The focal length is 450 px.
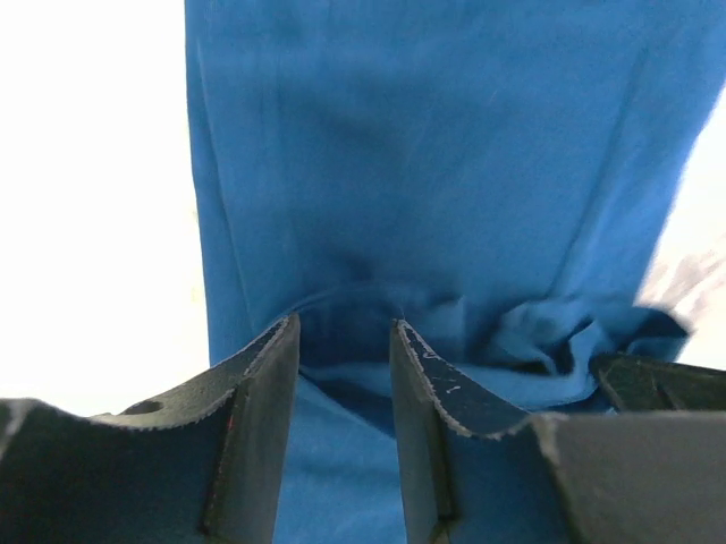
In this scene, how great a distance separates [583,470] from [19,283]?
19.1 cm

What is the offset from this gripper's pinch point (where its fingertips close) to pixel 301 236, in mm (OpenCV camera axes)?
(-19, -34, 36)

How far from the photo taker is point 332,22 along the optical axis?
0.167 meters

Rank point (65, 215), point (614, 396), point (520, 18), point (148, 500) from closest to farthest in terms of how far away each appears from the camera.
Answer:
1. point (148, 500)
2. point (65, 215)
3. point (520, 18)
4. point (614, 396)

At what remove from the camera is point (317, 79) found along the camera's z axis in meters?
0.170

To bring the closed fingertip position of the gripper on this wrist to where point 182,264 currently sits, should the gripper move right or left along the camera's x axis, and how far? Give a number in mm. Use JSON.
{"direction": "left", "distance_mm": 66}

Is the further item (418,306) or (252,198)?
(418,306)

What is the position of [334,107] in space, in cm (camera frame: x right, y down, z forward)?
(-1.1, -6.6, 17.5)

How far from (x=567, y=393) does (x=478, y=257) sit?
0.277ft

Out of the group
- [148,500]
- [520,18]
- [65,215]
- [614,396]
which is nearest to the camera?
[148,500]

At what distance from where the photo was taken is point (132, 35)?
15.0 cm

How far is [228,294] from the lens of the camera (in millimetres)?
184

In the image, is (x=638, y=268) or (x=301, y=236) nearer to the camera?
(x=301, y=236)

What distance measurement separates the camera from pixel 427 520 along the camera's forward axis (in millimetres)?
72

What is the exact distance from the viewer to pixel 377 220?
19.2 centimetres

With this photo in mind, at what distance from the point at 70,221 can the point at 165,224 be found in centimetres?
3.2

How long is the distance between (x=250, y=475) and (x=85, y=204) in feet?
0.411

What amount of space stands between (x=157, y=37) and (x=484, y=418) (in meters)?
0.162

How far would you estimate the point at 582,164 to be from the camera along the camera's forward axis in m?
0.216

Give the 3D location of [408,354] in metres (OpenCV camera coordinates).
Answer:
(0.012, 0.019, 0.109)

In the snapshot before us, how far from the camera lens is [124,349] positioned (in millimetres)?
179

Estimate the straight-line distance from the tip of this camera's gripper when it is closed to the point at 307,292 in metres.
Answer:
0.047

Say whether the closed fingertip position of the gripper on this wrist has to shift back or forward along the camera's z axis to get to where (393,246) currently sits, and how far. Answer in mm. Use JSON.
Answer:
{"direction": "forward", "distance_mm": 48}

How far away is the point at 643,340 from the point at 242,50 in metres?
0.243

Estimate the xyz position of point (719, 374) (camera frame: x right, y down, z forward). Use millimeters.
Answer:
(149, 41, 182)

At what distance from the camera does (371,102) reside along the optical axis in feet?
0.584
